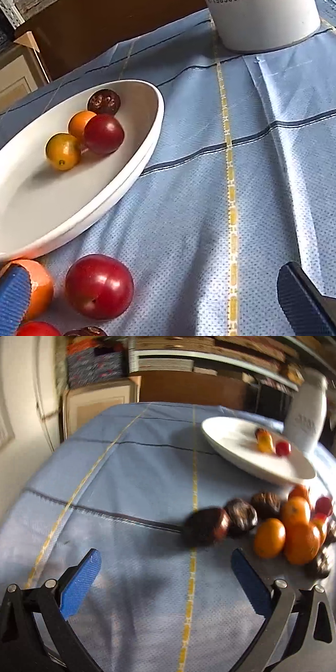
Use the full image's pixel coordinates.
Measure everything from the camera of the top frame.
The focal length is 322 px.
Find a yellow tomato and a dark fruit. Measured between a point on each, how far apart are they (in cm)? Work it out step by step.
Yellow tomato: pixel (62, 150), depth ≈ 30.9 cm
Dark fruit: pixel (104, 103), depth ≈ 35.6 cm
Offset in the image plane ≈ 6.8 cm
Depth offset = 35.6 - 30.9 = 4.7 cm
Straight-line distance = √(offset in the image plane² + depth offset²) = √(6.8² + 4.7²) = 8.3 cm
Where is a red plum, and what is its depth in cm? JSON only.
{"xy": [104, 134], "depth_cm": 30.0}
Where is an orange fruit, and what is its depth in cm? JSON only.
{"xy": [80, 122], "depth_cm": 32.7}
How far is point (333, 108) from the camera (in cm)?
22.7
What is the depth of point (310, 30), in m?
0.325
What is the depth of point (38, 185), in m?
0.339
